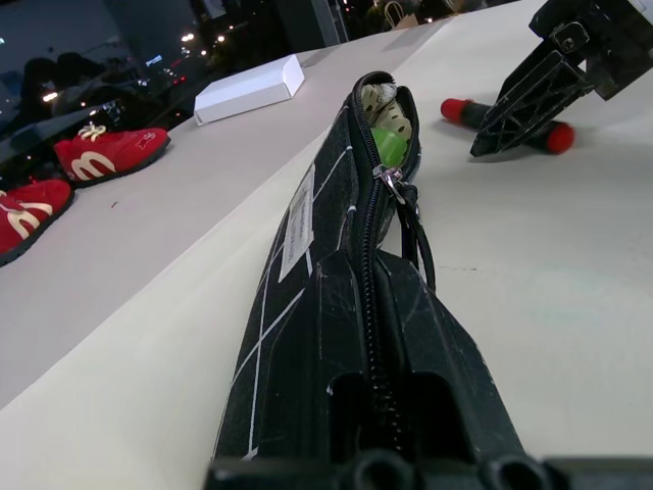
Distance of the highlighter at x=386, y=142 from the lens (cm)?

18.1 cm

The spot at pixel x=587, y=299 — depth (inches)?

6.5 in

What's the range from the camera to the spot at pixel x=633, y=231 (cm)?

18.3 cm

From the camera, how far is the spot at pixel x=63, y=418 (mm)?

216 mm

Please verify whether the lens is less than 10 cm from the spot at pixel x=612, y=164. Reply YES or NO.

NO

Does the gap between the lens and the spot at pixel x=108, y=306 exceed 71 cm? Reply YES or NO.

NO

